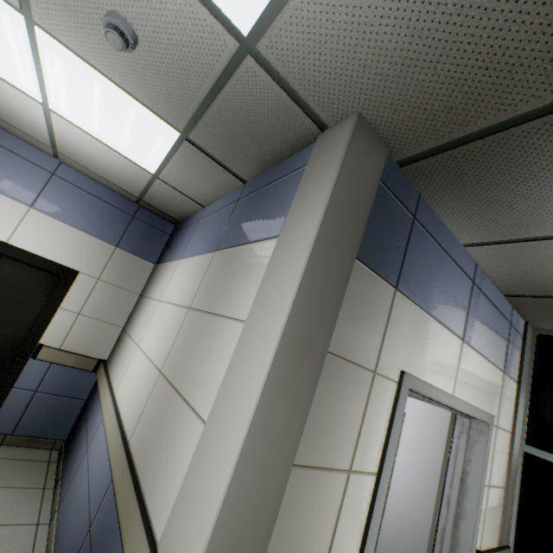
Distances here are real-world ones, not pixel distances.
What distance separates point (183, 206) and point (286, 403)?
2.98m

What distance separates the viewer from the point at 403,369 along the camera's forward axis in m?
1.68

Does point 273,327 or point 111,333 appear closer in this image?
point 273,327

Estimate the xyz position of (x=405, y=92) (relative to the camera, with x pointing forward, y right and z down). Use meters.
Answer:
(1.26, 0.59, -0.84)

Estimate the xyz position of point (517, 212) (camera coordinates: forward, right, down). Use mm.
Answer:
(1680, 1462, -386)

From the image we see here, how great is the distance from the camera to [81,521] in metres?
1.92

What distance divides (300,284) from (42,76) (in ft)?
8.47

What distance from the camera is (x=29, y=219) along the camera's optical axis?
3.35 meters

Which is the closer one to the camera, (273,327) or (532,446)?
(273,327)

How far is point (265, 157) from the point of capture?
2027 mm

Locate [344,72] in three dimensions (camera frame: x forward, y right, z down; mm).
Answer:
(1270, 311, -938)

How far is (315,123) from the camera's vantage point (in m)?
1.60

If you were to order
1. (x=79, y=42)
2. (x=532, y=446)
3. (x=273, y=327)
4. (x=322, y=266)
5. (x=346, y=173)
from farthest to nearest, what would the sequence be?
(x=532, y=446)
(x=79, y=42)
(x=346, y=173)
(x=322, y=266)
(x=273, y=327)

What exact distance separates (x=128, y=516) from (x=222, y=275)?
1.36m

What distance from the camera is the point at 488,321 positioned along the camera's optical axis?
8.12 ft

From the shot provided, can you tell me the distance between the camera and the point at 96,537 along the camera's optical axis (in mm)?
1639

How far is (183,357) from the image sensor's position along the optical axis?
1.82 m

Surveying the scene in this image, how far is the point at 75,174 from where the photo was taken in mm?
3611

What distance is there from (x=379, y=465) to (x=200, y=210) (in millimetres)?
3016

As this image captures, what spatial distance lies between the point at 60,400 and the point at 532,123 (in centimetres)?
499

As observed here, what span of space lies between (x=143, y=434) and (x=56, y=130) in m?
3.00

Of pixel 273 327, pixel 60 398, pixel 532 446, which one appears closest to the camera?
pixel 273 327

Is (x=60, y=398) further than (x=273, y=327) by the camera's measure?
Yes
